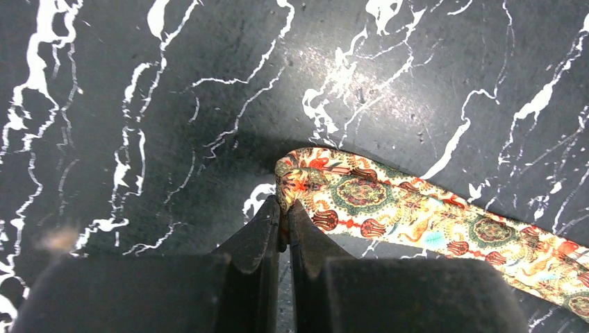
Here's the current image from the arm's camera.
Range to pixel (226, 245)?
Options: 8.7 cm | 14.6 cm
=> 8.7 cm
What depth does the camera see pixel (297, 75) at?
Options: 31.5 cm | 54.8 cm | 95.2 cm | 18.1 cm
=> 18.1 cm
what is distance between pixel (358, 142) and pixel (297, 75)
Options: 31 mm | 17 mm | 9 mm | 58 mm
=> 58 mm
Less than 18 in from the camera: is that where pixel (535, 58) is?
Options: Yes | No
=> Yes
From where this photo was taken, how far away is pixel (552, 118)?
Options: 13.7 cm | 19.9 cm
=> 19.9 cm
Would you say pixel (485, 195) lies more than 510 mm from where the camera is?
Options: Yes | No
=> No
